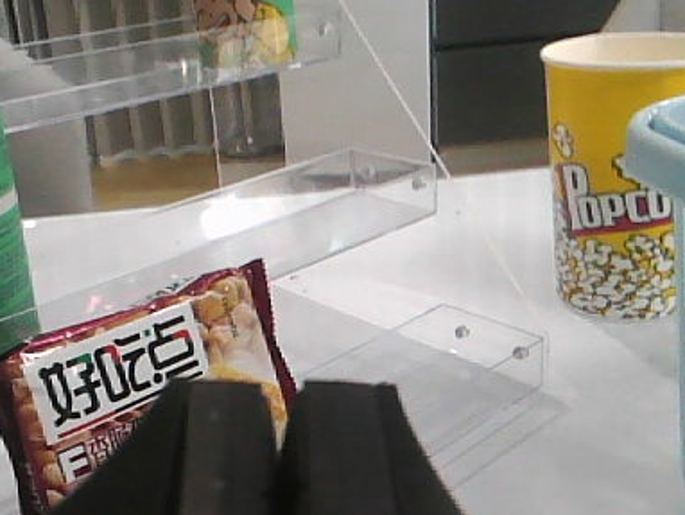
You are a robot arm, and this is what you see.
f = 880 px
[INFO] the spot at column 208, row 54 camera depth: 50.8 centimetres.
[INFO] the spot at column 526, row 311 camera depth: 64.8 centimetres.
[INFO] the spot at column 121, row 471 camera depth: 8.8 centimetres.
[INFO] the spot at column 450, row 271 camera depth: 72.7 centimetres.
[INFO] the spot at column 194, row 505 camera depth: 8.5 centimetres.
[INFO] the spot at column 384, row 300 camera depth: 68.3 centimetres.
